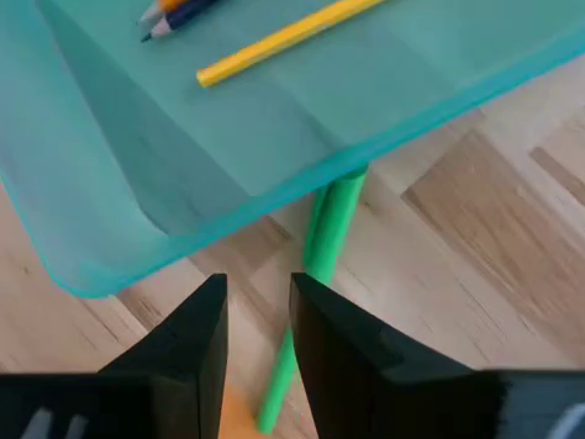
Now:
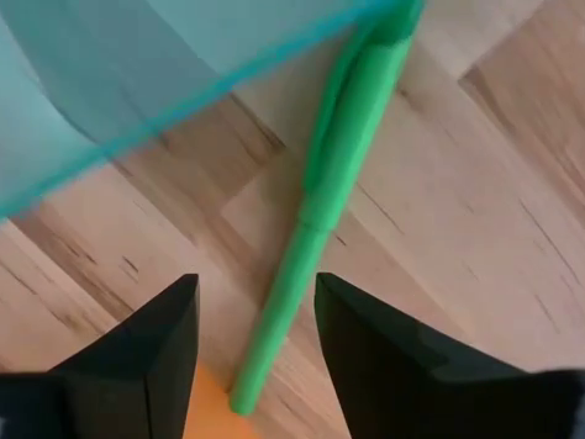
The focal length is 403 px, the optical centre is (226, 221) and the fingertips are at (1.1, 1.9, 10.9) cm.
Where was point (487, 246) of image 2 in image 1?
[434, 307]
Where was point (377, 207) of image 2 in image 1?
[354, 278]
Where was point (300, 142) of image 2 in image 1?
[301, 234]
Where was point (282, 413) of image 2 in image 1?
[295, 435]
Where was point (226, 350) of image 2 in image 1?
[254, 385]
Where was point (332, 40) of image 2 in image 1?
[321, 185]
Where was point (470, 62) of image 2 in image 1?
[407, 185]
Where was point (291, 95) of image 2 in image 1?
[295, 205]
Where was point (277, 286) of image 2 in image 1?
[288, 333]
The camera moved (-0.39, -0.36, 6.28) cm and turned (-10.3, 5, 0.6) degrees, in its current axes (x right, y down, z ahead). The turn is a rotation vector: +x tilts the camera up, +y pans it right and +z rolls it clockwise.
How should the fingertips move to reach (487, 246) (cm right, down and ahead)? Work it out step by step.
Match in image 1: (434, 307)
Lens distortion: small
Corrected for the turn = (434, 307) rotated by (10.3, -5, -0.6) degrees = (388, 230)
Shift in x = 388 − 487 = -99 px
Pixels from centre = 388 − 226 = 162 px
Depth = (focal length × move right − pixels from centre × move ahead) ÷ shift = (403 × (-0.39) − 162 × 6.28) ÷ (-99) = (-157.17 − 1017.36) ÷ (-99) = -1174.53 ÷ (-99) = 11.9 cm
Right of the camera = (x − centre x) × depth ÷ focal length = (487 − 226) × 11.9 ÷ 403 = 7.7 cm
Down from the camera = (y − centre y) × depth ÷ focal length = (246 − 221) × 11.9 ÷ 403 = 0.7 cm
From the fingertips = (right, down, depth) − fingertips = (7.7, 0.7, 11.9) − (1.1, 1.9, 10.9) = (6.6, -1.2, 1.0) cm
Between the fingers? no
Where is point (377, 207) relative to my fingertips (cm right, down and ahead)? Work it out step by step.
Match in image 1: (354, 278)
Lens distortion: small
Corrected for the turn = (354, 278) rotated by (10.3, -5, -0.6) degrees = (315, 204)
Shift in x = 315 − 377 = -62 px
Pixels from centre = 315 − 226 = 89 px
Depth = (focal length × move right − pixels from centre × move ahead) ÷ shift = (403 × (-0.39) − 89 × 6.28) ÷ (-62) = (-157.17 − 558.92) ÷ (-62) = -716.09 ÷ (-62) = 11.5 cm
Right of the camera = (x − centre x) × depth ÷ focal length = (377 − 226) × 11.5 ÷ 403 = 4.3 cm
Down from the camera = (y − centre y) × depth ÷ focal length = (207 − 221) × 11.5 ÷ 403 = -0.4 cm
From the fingertips = (right, down, depth) − fingertips = (4.3, -0.4, 11.5) − (1.1, 1.9, 10.9) = (3.2, -2.3, 0.6) cm
Between the fingers? no
